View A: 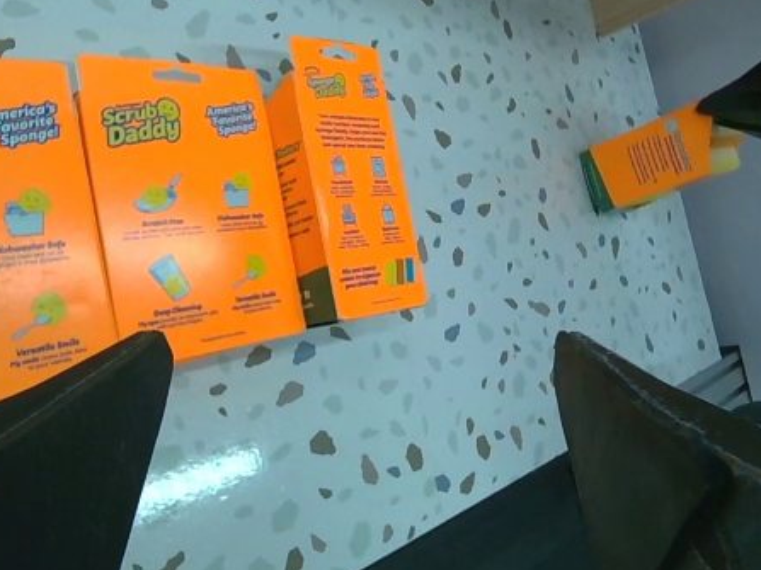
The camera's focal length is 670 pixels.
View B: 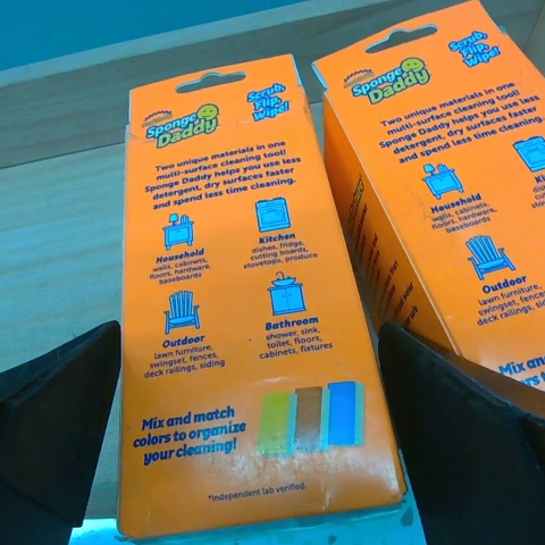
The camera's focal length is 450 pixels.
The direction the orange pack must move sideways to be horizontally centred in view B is left.
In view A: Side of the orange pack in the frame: left.
